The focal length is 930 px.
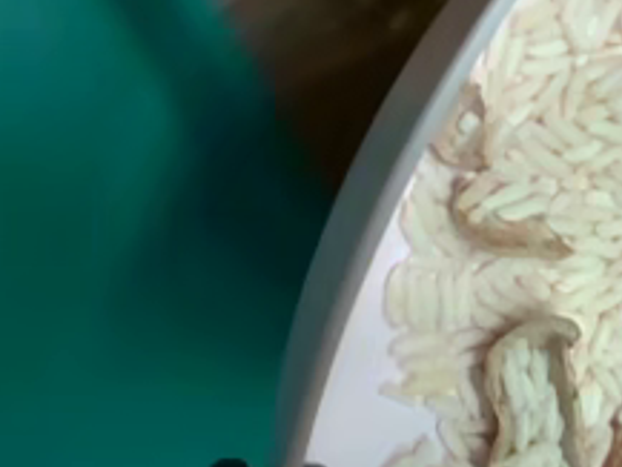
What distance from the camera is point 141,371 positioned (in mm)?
210

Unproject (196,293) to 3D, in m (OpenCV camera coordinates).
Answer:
(-0.026, 0.013, 0.212)

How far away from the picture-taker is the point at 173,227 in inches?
8.19

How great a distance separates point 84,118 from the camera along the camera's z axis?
0.198 m

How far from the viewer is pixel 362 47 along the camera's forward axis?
220 mm

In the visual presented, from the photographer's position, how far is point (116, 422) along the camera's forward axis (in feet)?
0.686

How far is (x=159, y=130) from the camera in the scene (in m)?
0.204

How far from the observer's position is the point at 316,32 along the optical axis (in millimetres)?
216

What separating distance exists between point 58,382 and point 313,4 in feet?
0.339

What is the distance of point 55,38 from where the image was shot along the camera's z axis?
0.635ft

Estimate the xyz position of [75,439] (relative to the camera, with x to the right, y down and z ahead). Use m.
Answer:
(-0.052, 0.045, 0.207)

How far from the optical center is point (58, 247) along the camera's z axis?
20.0 cm

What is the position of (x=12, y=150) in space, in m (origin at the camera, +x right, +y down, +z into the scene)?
(-0.063, -0.018, 0.194)
